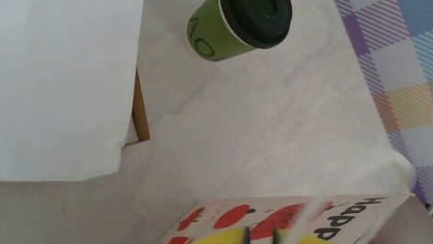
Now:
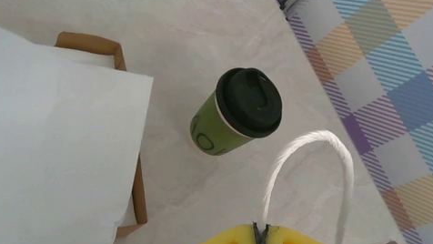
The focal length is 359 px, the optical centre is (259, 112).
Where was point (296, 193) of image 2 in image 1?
[293, 99]
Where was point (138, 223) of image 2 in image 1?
[140, 140]
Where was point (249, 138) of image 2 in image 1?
[254, 48]
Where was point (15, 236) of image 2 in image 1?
[12, 157]
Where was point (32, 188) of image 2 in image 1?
[22, 106]
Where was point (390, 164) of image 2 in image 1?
[386, 68]
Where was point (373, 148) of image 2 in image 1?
[371, 51]
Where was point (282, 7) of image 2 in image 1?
out of view
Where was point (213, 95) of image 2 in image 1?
out of view
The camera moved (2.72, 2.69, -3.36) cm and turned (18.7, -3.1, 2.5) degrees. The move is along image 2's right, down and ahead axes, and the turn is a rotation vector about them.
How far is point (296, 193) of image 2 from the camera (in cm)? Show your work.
Same point in image 1: (293, 99)
Lens distortion: small
Corrected for the turn = (293, 99) rotated by (-18.7, 3.1, -2.5) degrees = (317, 217)
Shift in y = 217 - 193 = 24 px
Pixels from centre = 217 - 112 = 105 px
Depth = (focal length * move down - pixels from centre * move ahead) / shift = (359 * 2.69 - 105 * (-3.36)) / 24 = (965.71 - (-352.8)) / 24 = 1318.51 / 24 = 54.9 cm
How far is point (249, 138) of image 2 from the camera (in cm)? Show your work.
Same point in image 1: (254, 48)
Lens distortion: small
Corrected for the turn = (254, 48) rotated by (-18.7, 3.1, -2.5) degrees = (273, 166)
Shift in y = 166 - 138 = 28 px
Pixels from centre = 166 - 112 = 54 px
Depth = (focal length * move down - pixels from centre * move ahead) / shift = (359 * 2.69 - 54 * (-3.36)) / 28 = (965.71 - (-181.44)) / 28 = 1147.15 / 28 = 41.0 cm
